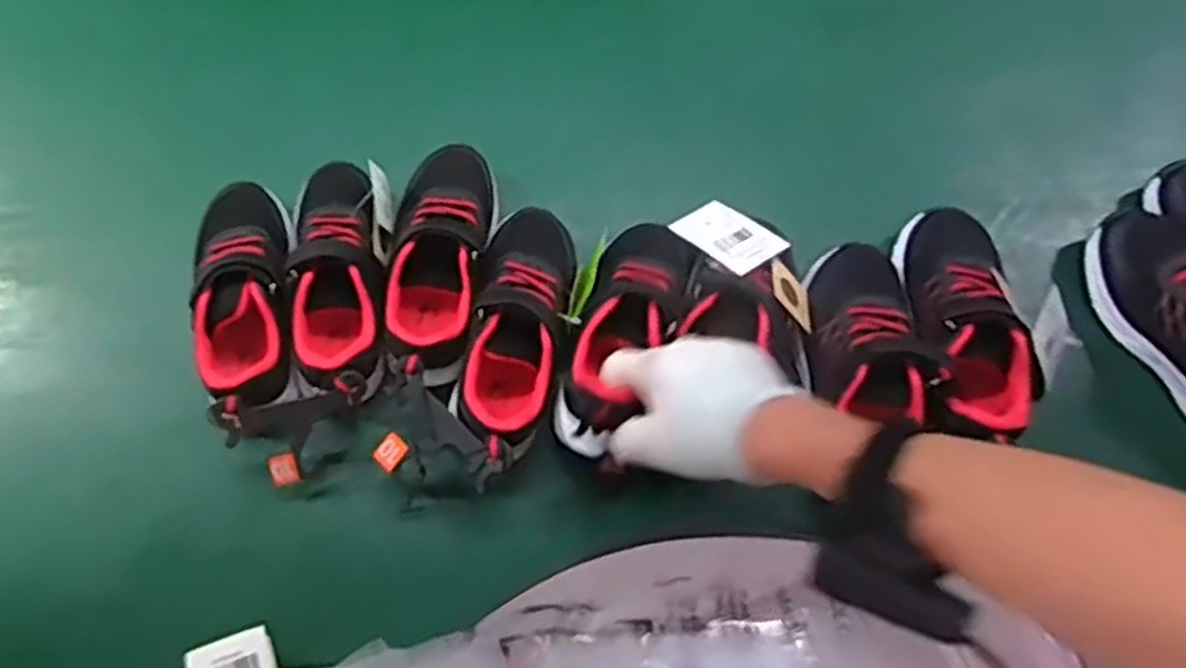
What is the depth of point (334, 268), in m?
0.591
